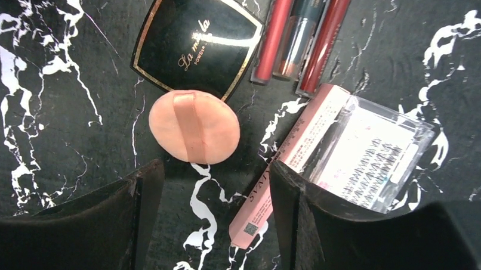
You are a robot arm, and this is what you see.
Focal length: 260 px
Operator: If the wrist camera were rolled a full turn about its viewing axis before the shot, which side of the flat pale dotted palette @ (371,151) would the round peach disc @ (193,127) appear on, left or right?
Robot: Left
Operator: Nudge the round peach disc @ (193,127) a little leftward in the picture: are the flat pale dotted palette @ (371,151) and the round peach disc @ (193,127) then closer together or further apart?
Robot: Further apart
